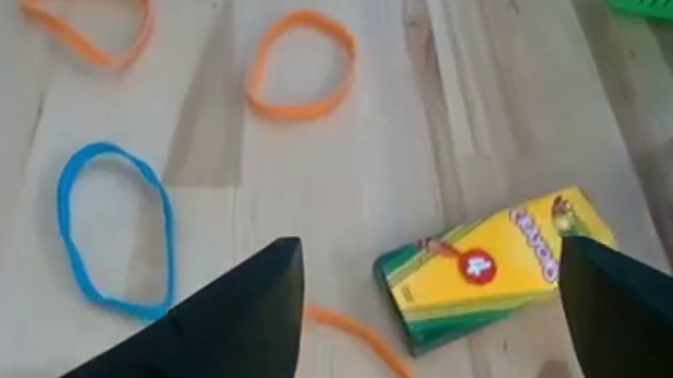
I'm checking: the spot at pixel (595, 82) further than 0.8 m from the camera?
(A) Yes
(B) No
B
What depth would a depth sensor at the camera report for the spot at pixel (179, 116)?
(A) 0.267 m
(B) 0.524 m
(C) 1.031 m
A
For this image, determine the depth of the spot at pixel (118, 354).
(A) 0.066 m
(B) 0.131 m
A
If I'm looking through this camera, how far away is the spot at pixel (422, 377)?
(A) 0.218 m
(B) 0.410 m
A
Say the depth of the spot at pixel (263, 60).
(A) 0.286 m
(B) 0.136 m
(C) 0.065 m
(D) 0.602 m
A
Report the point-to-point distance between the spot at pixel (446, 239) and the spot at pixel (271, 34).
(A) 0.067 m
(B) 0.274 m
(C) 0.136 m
C
